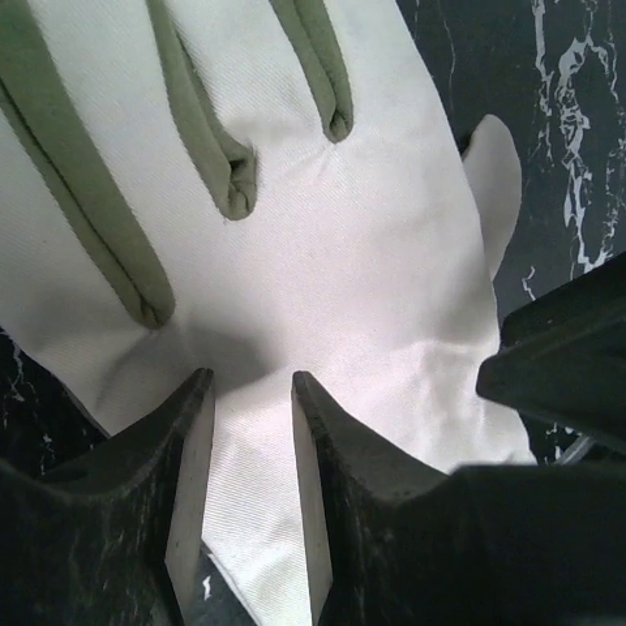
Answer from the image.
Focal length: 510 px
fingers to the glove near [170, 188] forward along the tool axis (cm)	2.3
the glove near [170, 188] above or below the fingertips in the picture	above
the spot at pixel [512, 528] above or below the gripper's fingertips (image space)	below
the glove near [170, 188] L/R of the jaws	left
